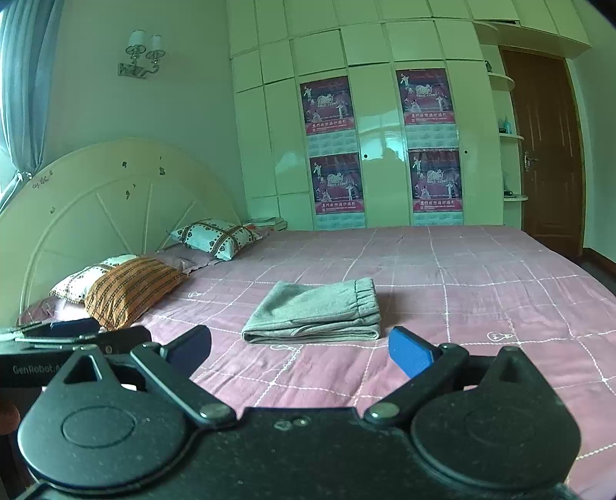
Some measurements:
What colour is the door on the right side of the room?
Dark brown
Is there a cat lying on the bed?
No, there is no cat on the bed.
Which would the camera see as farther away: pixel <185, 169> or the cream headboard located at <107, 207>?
pixel <185, 169>
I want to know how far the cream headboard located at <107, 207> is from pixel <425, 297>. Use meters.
1.386
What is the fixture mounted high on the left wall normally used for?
Lighting the room
